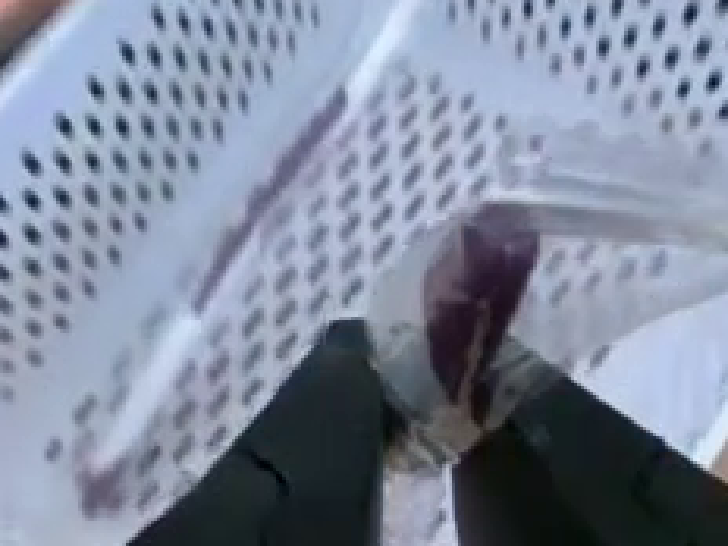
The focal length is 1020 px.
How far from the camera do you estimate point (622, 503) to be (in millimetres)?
68

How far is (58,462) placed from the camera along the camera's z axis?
0.257 metres

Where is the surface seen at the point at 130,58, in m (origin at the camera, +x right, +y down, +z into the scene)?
(-0.053, -0.049, 0.224)

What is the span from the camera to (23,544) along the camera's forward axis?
23.5 centimetres

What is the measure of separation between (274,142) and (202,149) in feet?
0.083

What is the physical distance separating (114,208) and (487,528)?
18.1cm

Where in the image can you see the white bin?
[227, 205]

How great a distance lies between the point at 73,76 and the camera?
0.688ft

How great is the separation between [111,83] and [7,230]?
40 mm

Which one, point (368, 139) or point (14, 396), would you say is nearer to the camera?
point (14, 396)

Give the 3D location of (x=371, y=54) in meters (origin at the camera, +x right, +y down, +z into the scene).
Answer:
(0.001, -0.049, 0.224)

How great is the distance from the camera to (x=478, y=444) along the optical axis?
8.8cm

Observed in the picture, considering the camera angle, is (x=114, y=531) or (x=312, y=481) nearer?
(x=312, y=481)

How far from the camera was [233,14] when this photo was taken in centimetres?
24.6

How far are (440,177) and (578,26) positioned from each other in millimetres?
54

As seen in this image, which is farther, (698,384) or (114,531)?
(114,531)

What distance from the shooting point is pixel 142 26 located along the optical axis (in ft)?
0.719

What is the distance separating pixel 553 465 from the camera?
7.3 cm
